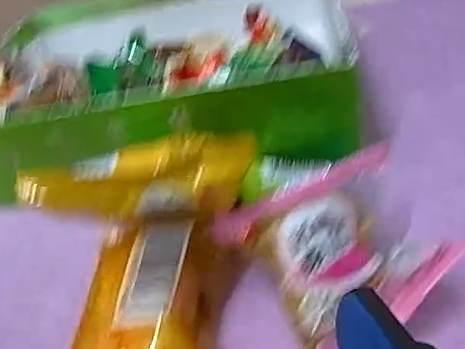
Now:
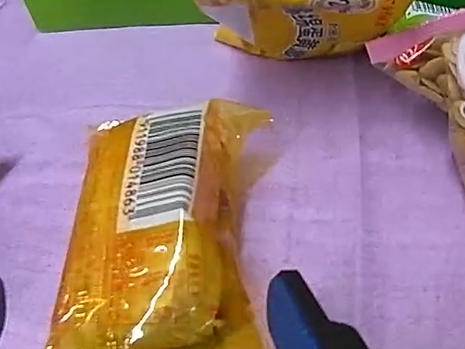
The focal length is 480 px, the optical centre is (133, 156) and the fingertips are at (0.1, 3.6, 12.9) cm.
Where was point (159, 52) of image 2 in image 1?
[56, 237]
